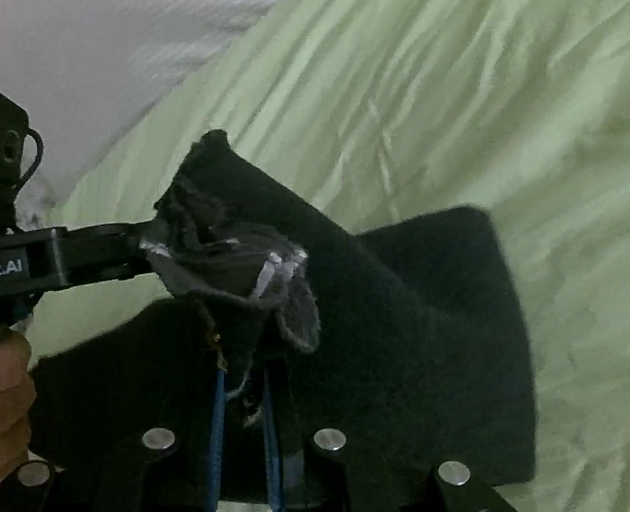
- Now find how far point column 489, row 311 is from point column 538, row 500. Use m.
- Around 0.088 metres, point to point.
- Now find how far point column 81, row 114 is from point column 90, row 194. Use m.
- Around 0.117 metres, point to point.
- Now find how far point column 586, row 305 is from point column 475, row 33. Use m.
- Around 0.195 metres, point to point.
